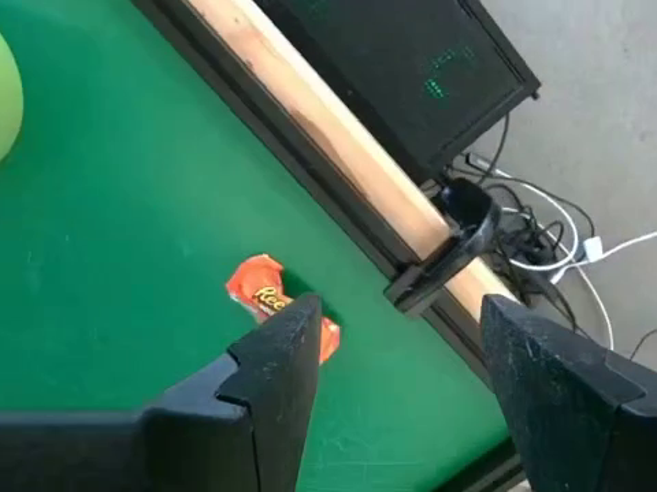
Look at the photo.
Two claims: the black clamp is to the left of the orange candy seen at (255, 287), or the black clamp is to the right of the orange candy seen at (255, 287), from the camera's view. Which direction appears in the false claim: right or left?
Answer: left
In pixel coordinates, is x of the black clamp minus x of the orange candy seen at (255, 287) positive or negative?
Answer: positive
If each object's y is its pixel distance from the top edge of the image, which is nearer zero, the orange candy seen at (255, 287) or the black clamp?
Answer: the black clamp
